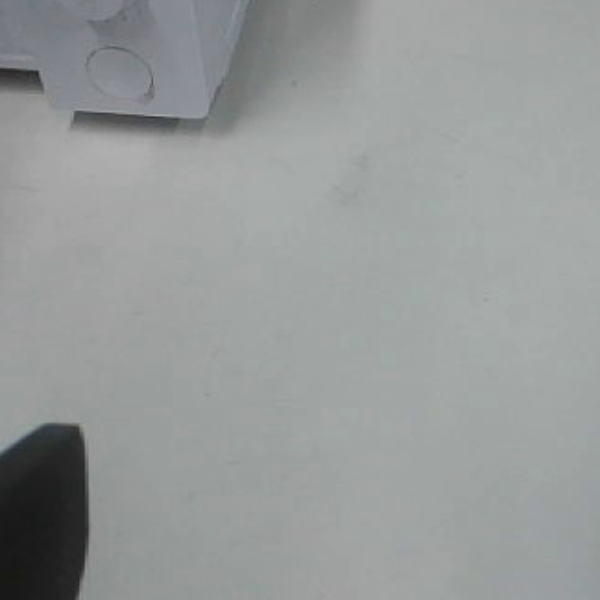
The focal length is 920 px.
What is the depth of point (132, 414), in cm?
41.0
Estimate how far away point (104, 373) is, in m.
0.424
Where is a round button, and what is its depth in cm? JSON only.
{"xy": [119, 72], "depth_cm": 50.7}
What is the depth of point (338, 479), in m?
0.388
